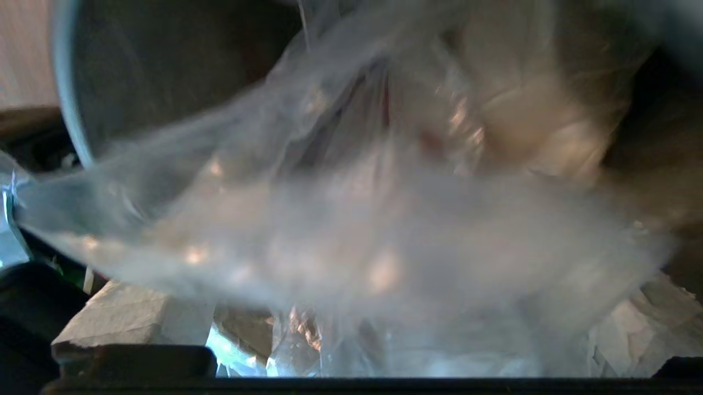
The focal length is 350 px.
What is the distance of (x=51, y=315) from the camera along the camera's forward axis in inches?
15.28

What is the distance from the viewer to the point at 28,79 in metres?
0.65

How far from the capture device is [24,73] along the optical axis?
0.64 metres

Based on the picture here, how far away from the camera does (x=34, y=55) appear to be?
2.026 feet

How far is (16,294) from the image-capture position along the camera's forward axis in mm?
378

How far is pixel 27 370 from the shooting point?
345mm
